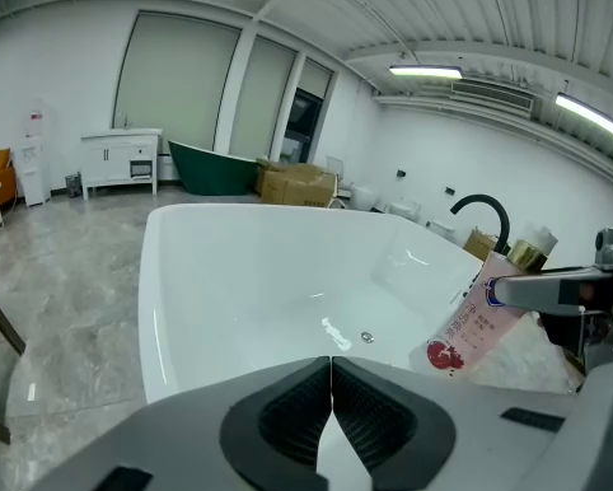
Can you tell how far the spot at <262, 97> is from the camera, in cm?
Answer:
The spot at <262, 97> sits about 281 cm away.
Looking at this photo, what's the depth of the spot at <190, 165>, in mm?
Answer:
Approximately 2202 mm.
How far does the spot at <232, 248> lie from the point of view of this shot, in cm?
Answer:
I'd say 67 cm.
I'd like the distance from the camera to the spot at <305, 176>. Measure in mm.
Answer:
Roughly 2446 mm from the viewpoint.
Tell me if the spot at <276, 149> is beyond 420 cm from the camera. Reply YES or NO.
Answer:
NO
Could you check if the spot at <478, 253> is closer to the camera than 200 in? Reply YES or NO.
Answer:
YES
